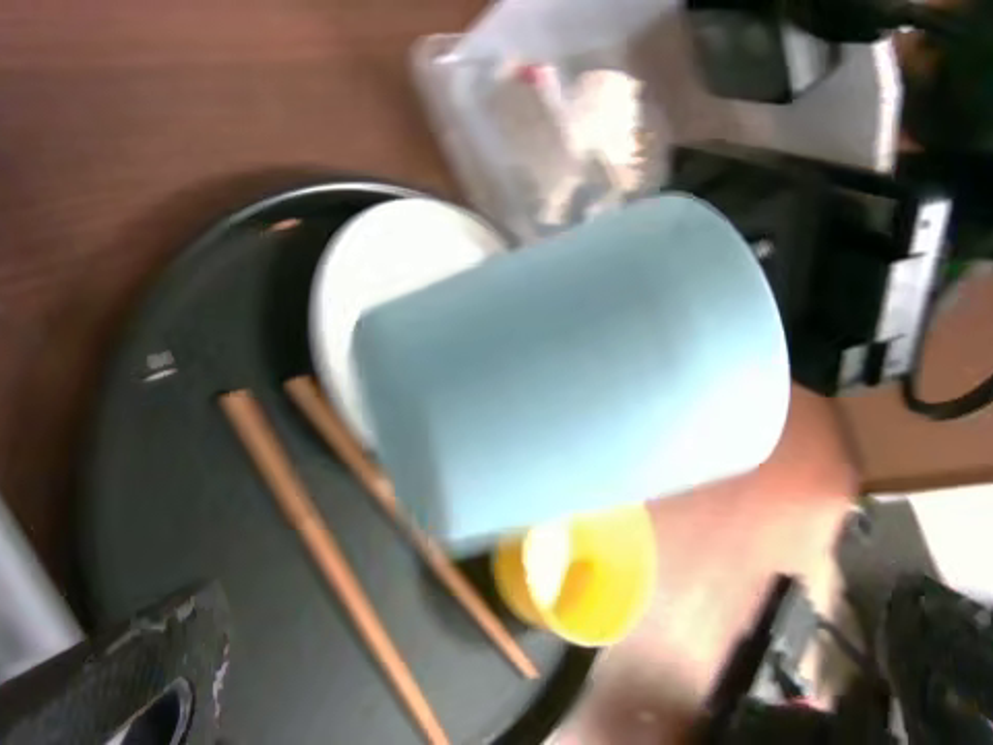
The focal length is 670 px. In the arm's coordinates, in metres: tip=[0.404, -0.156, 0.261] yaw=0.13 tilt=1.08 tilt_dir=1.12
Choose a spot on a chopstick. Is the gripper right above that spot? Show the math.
Chopstick: at (301, 390)
Spot straight below the gripper: (80, 624)
Offset right in the picture: about 0.073 m
Offset up in the picture: about 0.120 m
Picture right, in the arm's axes = (cos(yaw), sin(yaw)) = (cos(0.13), sin(0.13)) = (0.992, 0.130)
Picture up, in the arm's axes = (-sin(yaw), cos(yaw)) = (-0.130, 0.992)
Move = offset right * picture right + offset up * picture up = 0.073 * (0.992, 0.130) + 0.120 * (-0.130, 0.992) = (0.057, 0.129) m
Target = tip + move = (0.404, -0.156) + (0.057, 0.129) = (0.461, -0.027) m
Distance to move = sqrt(0.057^2 + 0.129^2) = 0.141 m
Lined up (within 0.02 m)? 0.141 >= 0.02, so no
